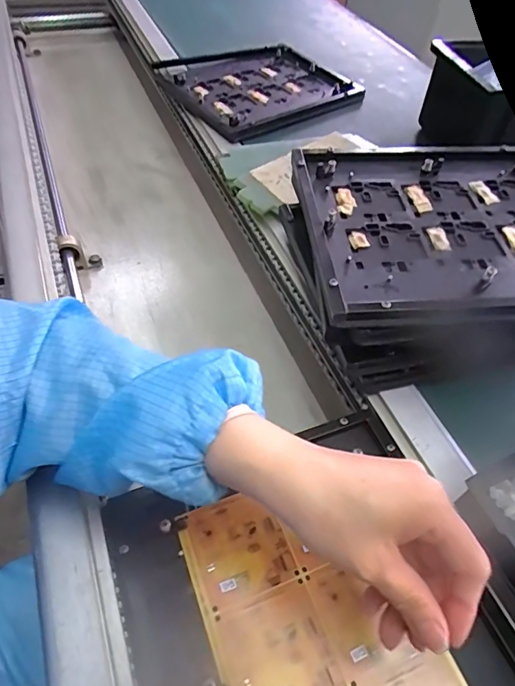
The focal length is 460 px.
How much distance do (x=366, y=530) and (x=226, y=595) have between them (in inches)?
5.48

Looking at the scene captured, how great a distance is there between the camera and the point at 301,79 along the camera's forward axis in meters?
0.814

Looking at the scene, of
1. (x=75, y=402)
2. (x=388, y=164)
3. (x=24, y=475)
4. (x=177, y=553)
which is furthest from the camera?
(x=388, y=164)

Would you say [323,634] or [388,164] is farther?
[388,164]

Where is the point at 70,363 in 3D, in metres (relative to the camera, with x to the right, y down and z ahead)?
(-0.112, 0.012, 0.274)

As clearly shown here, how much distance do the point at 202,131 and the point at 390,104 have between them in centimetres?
33.7

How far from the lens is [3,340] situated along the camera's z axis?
0.274 metres

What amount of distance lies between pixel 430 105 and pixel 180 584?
725 millimetres

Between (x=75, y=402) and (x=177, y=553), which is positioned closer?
(x=75, y=402)

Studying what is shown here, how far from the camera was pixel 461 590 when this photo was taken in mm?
238

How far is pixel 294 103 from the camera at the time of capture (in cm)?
75.1

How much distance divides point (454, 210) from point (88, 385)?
37.1 cm

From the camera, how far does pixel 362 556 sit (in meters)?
0.229

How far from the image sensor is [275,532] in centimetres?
34.1

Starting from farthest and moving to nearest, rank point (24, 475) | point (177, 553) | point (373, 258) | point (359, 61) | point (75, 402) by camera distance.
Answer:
1. point (359, 61)
2. point (373, 258)
3. point (177, 553)
4. point (24, 475)
5. point (75, 402)

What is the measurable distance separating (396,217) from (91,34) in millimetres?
1127

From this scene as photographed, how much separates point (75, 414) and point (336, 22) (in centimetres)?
106.4

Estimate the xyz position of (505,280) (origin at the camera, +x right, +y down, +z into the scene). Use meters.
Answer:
(0.208, -0.053, 0.385)

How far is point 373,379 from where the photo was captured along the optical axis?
41.0 centimetres

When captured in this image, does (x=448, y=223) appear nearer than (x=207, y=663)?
No

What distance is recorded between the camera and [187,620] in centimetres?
30.5

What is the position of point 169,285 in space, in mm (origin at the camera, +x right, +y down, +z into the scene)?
(-129, -84, 671)

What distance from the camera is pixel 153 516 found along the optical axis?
0.339 m
